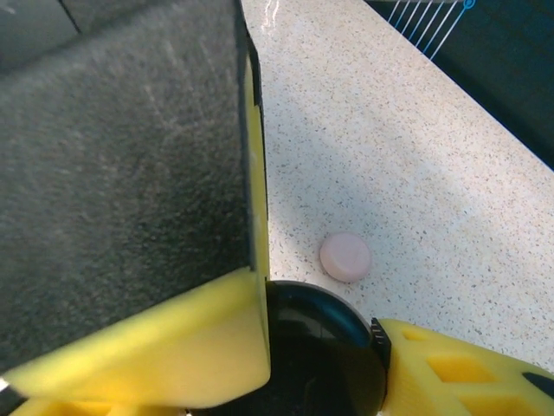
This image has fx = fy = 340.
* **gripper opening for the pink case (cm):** 5
